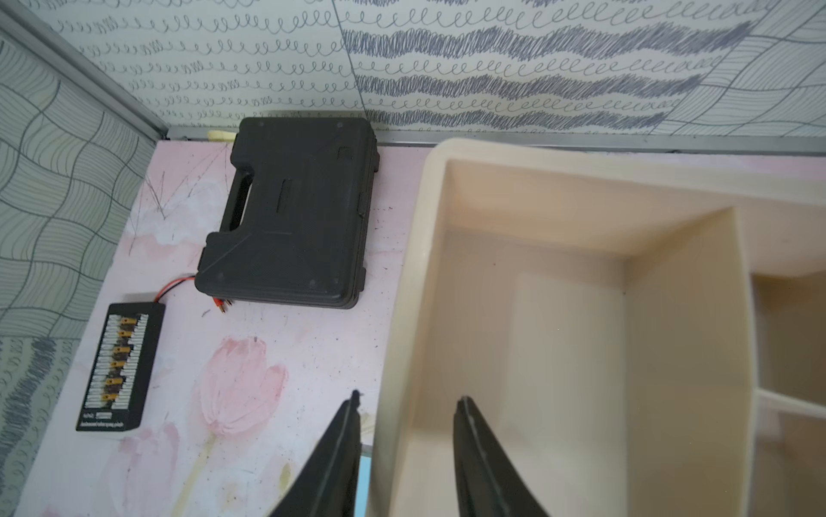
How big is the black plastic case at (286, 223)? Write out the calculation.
Physical size ~ 22.5 cm
Opposite edges: (277, 302), (299, 118)
Size in the image = sqrt((299 - 277)**2 + (302 - 118)**2) = 185 px
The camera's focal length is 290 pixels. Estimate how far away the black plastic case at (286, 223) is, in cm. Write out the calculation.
Depth = focal length * physical size / size in the image = 290 * 22.5 / 185 = 35.3 cm
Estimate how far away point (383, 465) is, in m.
0.074
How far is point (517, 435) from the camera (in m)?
0.116
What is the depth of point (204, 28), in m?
0.340
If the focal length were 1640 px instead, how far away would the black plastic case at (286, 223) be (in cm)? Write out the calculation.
Depth = focal length * physical size / size in the image = 1640 * 22.5 / 185 = 199.5 cm
